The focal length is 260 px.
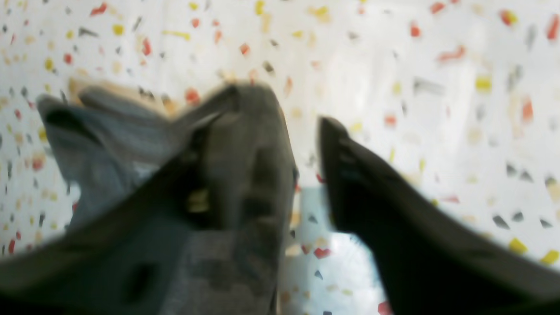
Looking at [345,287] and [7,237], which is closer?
[345,287]

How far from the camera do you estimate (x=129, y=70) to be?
0.242 metres

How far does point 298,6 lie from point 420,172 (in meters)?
0.160

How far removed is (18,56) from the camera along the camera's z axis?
0.267m

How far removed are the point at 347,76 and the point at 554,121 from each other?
144 millimetres

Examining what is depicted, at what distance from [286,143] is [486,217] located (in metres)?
0.157

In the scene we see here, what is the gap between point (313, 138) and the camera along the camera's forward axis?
0.213 m

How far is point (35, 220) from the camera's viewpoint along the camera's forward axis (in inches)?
11.05

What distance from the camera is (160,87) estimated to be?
0.778 feet

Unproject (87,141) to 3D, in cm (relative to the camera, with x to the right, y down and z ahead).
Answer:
(-15.7, -1.3, 21.3)

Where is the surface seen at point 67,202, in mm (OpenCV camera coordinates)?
(-220, 46, 269)

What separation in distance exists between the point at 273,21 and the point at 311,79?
5.7 cm

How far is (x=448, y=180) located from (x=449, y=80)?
0.074 metres

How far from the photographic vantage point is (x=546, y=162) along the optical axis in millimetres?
184

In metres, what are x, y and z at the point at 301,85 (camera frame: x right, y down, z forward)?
(0.018, -0.058, 0.213)

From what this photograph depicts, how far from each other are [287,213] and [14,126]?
0.308 m

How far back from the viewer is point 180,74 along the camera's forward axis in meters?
0.232

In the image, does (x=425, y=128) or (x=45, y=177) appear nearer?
(x=425, y=128)

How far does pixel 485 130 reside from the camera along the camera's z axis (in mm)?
190

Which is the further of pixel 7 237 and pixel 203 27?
pixel 7 237

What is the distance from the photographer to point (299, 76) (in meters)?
0.212
